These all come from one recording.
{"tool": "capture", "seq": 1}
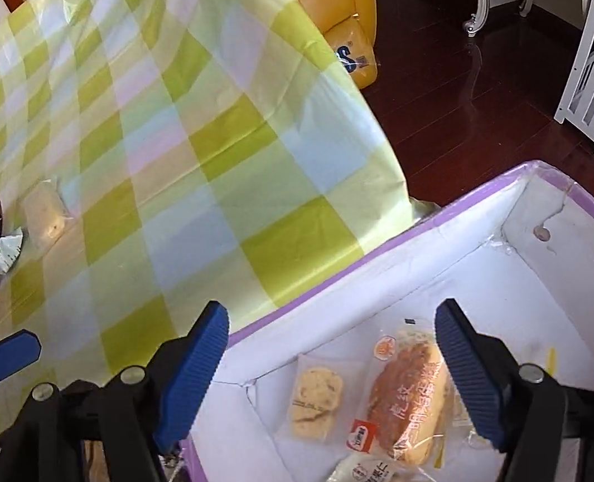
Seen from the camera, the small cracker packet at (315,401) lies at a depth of 0.261 m.
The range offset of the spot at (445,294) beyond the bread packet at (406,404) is 0.082 m.
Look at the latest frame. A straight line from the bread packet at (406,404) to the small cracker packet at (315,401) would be 0.083 m long.
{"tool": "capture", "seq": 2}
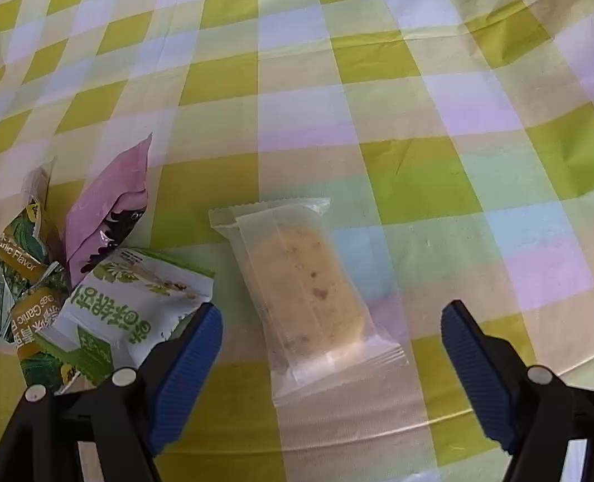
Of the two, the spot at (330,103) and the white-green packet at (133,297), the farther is the spot at (330,103).
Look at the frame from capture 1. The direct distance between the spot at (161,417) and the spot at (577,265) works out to 0.298 m.
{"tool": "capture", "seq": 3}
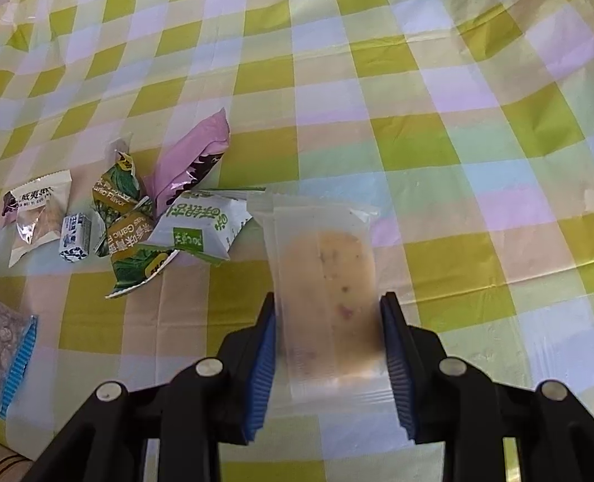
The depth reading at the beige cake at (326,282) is 0.115 m.
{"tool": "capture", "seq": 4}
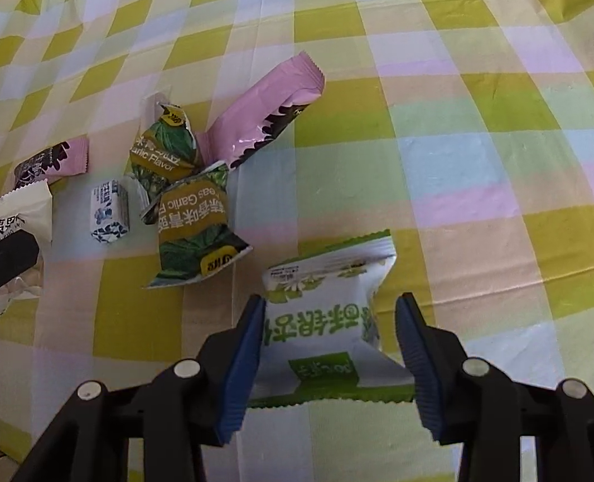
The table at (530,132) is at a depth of 0.165 m.
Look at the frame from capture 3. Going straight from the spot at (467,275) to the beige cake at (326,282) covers 0.105 m.
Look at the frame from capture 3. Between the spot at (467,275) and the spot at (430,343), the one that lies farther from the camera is the spot at (467,275).
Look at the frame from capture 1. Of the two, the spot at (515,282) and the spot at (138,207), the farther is the spot at (515,282).
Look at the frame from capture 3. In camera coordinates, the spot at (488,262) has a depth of 0.178 m.
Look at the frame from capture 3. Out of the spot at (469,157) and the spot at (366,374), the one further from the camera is the spot at (469,157).
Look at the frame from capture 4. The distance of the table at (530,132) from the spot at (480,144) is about 0.039 m.
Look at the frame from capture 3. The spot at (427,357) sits 0.084 m from the camera.
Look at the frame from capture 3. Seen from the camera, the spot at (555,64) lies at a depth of 0.194 m.
